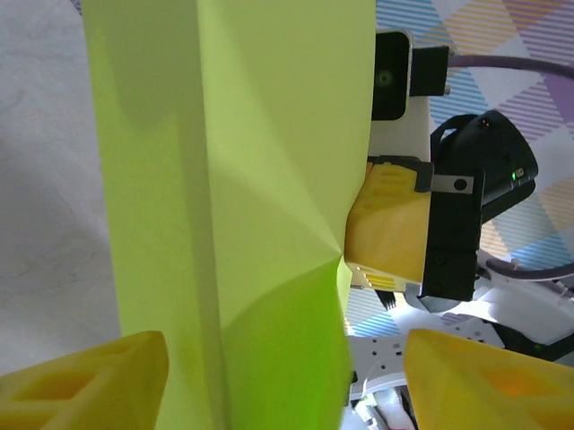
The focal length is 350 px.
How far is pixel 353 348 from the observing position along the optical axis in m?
0.440

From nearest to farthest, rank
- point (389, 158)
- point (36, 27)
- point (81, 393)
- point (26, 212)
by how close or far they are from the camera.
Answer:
point (81, 393) < point (389, 158) < point (26, 212) < point (36, 27)

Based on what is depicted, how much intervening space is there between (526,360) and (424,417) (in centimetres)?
2.8

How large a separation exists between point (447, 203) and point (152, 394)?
16.1 centimetres

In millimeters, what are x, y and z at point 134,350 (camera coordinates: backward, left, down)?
(-78, 33, 30)

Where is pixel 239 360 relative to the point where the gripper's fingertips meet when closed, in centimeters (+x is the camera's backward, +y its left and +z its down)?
(-0.1, 1.2, 0.3)

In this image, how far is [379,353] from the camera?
0.428 m

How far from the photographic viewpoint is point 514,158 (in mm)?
226

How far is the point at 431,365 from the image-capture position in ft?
0.259

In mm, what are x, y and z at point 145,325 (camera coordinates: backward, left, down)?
(-106, 41, 33)

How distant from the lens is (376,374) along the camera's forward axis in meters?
0.412

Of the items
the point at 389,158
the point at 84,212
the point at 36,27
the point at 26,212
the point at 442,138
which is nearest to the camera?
the point at 389,158

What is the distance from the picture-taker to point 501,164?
22.8cm

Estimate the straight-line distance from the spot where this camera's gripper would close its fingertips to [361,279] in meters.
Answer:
0.076

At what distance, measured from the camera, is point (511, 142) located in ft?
0.740

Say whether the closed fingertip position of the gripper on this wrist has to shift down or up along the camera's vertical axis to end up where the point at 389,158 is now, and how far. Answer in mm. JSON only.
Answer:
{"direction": "up", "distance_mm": 64}

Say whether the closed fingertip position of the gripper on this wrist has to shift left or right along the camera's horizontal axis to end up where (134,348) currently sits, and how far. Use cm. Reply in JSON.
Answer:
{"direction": "left", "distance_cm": 3.4}

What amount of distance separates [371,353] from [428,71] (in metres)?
0.353

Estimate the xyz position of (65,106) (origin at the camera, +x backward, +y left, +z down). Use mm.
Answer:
(-471, 293, -149)

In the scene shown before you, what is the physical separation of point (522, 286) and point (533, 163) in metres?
0.171

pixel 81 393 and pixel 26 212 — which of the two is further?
pixel 26 212

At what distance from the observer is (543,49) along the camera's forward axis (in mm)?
563

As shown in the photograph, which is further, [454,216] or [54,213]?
[54,213]

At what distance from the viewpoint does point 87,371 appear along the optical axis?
7.1cm

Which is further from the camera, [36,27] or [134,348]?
[36,27]

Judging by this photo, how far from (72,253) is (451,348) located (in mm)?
386

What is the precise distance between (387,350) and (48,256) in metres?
0.388
